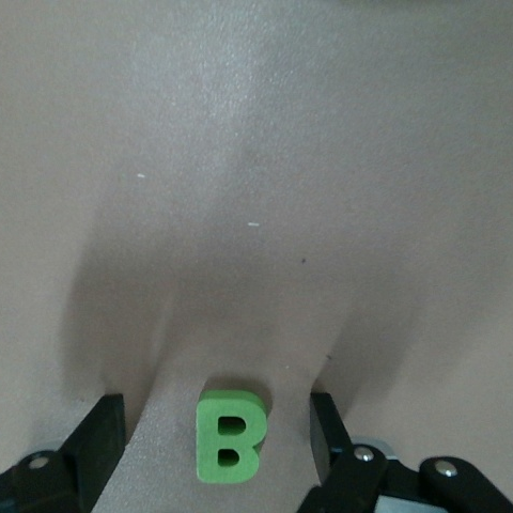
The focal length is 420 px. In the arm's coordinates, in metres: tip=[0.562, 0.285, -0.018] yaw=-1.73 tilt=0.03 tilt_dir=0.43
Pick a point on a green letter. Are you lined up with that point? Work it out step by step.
Green letter: pixel (231, 416)
Where the gripper would land: (216, 408)
Offset right in the picture ≈ 0.007 m
Offset up in the picture ≈ 0.006 m
Picture right, in the arm's axes = (cos(yaw), sin(yaw)) = (cos(-1.73), sin(-1.73)) = (-0.159, -0.987)
Picture up, in the arm's axes = (-sin(yaw), cos(yaw)) = (0.987, -0.159)
Move = offset right × picture right + offset up × picture up = 0.007 × (-0.159, -0.987) + 0.006 × (0.987, -0.159) = (0.005, -0.008) m
Goal = tip + move = (0.562, 0.285) + (0.005, -0.008) = (0.567, 0.277) m
Distance to move = √(0.005² + (-0.008)²) = 0.009 m
Lined up (within 0.02 m)? 0.009 < 0.02, so yes
